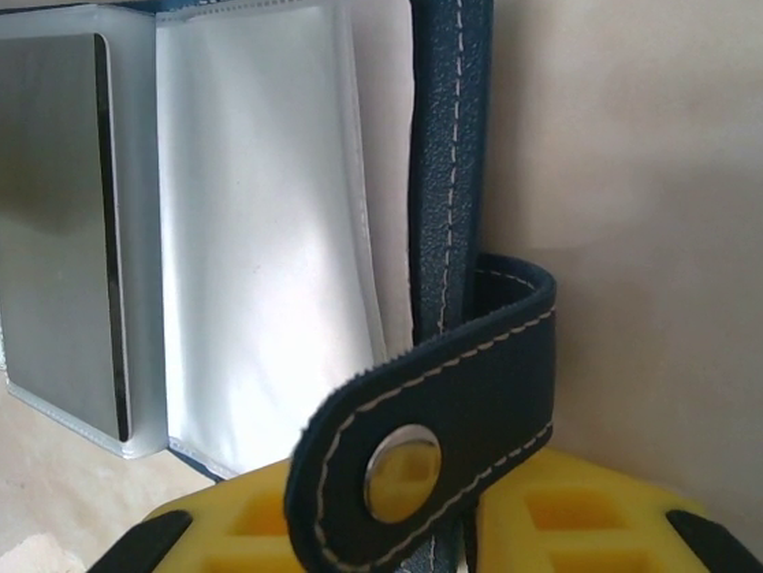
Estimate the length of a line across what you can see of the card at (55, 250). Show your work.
Real size: about 8.7 cm
Edge pixels: (42, 37), (66, 412)
Size in the image = sqrt((66 - 42)^2 + (412 - 37)^2) = 376 px
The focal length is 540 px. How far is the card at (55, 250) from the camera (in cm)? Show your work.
Distance from the camera = focal length * real size / size in the image = 540 * 8.7 / 376 = 12.5 cm
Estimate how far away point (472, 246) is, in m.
0.074
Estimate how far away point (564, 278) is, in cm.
8.1
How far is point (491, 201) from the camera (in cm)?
8.5
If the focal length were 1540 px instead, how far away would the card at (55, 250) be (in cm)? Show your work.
Distance from the camera = focal length * real size / size in the image = 1540 * 8.7 / 376 = 35.6 cm
